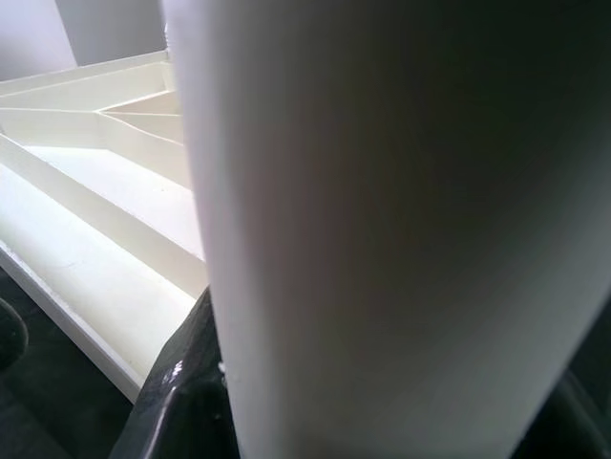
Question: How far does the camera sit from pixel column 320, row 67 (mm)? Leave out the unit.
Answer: 44

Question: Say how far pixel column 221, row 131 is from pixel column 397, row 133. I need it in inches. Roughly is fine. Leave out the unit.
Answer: 1

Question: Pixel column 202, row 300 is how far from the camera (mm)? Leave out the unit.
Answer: 72

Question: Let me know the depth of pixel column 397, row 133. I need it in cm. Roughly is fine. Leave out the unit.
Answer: 4

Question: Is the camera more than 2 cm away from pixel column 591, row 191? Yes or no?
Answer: yes

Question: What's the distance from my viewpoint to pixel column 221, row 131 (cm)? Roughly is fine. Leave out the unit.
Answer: 5

